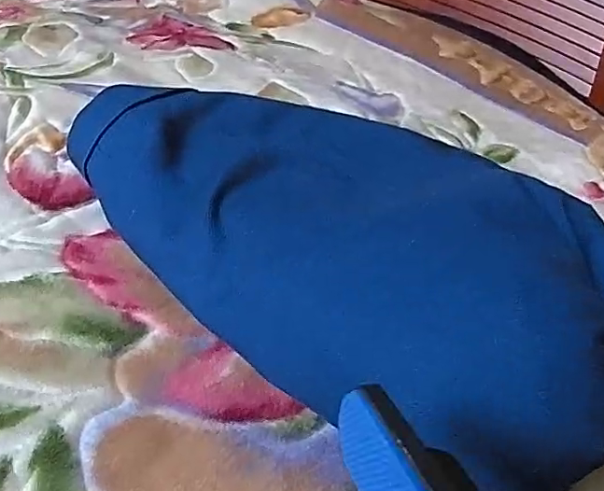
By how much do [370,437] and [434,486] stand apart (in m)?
0.023

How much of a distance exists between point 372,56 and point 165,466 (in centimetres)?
60.5

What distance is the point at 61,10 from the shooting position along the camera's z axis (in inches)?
27.89

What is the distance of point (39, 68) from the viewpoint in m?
0.505

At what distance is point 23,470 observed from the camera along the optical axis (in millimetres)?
176

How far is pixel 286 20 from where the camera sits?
755 millimetres

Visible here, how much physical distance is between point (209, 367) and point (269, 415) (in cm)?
3.5

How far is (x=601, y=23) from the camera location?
76.3cm

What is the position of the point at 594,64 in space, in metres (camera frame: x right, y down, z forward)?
(0.479, -0.269, 0.794)

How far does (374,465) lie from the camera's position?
0.337 feet

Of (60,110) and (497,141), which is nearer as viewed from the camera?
(60,110)

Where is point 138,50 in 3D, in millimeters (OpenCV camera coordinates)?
(-173, -217, 593)

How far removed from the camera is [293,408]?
234 mm

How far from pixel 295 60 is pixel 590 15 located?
508mm

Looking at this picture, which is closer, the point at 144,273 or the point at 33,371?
the point at 33,371

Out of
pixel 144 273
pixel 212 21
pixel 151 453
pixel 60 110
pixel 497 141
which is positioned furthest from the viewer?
pixel 212 21

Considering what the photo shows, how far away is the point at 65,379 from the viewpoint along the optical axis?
0.712 feet

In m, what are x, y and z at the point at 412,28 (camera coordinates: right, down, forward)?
(0.168, -0.296, 0.760)

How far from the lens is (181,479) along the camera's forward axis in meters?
0.193

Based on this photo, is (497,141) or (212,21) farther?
(212,21)

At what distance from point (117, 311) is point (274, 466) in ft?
0.352

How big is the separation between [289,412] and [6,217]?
19.7cm

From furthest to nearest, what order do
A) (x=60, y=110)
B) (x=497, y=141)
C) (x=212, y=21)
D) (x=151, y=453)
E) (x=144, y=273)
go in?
(x=212, y=21) > (x=497, y=141) > (x=60, y=110) > (x=144, y=273) > (x=151, y=453)
